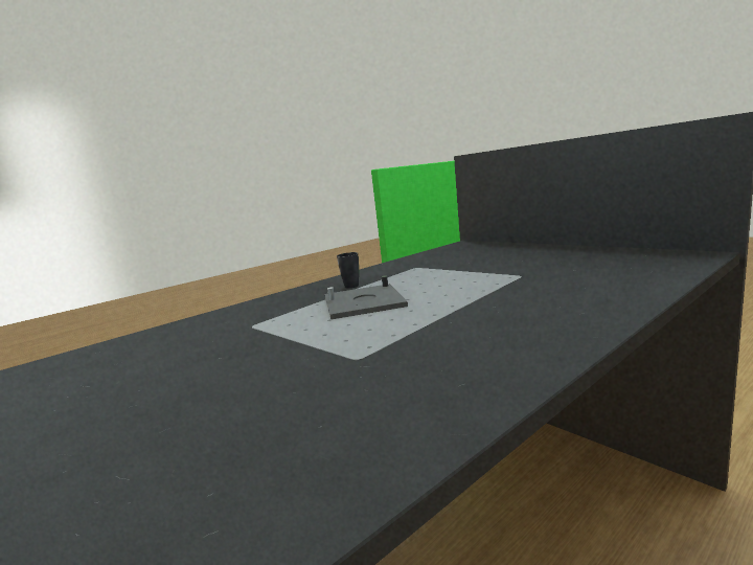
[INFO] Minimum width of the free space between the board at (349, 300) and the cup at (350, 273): 65 mm
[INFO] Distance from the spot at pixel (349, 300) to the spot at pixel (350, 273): 162 mm
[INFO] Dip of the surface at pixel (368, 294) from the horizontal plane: 3 deg
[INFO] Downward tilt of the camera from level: 14 deg
